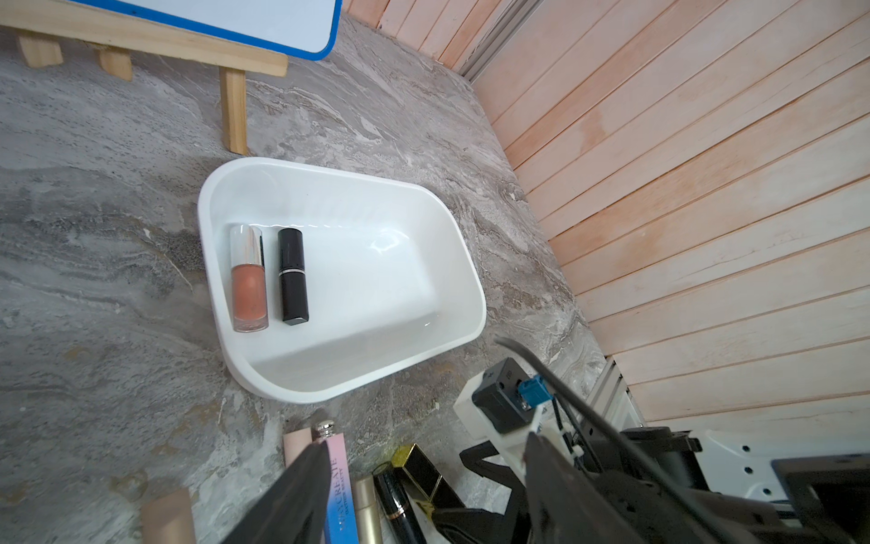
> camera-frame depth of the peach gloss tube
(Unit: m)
0.216 m.
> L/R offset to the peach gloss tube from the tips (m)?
Left by 0.126 m.
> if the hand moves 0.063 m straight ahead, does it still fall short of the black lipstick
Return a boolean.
True
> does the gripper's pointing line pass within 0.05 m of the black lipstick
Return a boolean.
False
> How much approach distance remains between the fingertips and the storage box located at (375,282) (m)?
0.219 m.
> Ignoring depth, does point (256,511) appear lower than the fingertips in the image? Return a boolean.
True.
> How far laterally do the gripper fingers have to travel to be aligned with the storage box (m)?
Left by 0.054 m.
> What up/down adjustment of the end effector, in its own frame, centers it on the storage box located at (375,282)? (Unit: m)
Down by 0.059 m.
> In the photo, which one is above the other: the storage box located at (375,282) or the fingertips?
The storage box located at (375,282).
